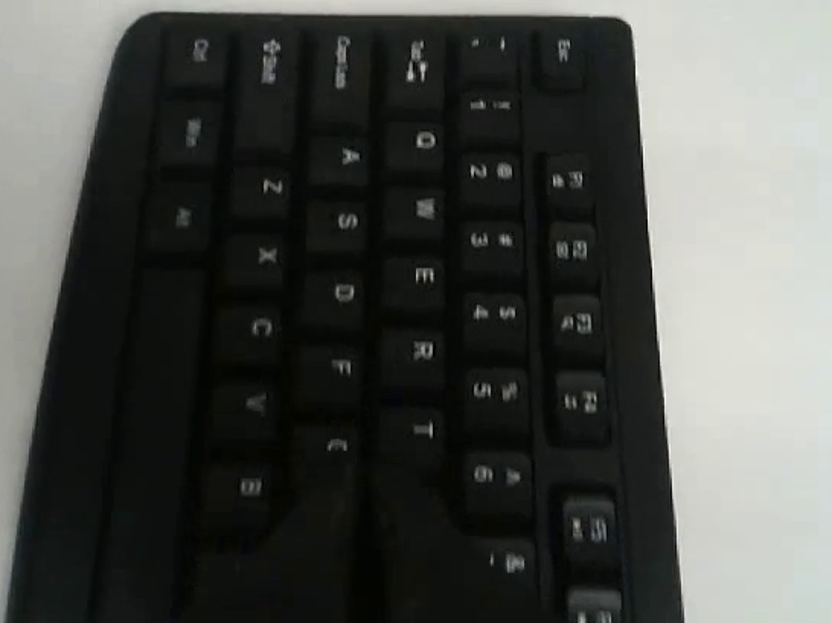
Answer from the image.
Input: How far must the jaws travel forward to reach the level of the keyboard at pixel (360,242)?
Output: 7.6 cm
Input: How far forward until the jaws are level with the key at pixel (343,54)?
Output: 10.9 cm
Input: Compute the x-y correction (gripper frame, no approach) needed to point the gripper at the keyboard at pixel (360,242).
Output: 0.1 cm to the right, then 3.1 cm up
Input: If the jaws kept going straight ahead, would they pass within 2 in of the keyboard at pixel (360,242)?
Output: yes
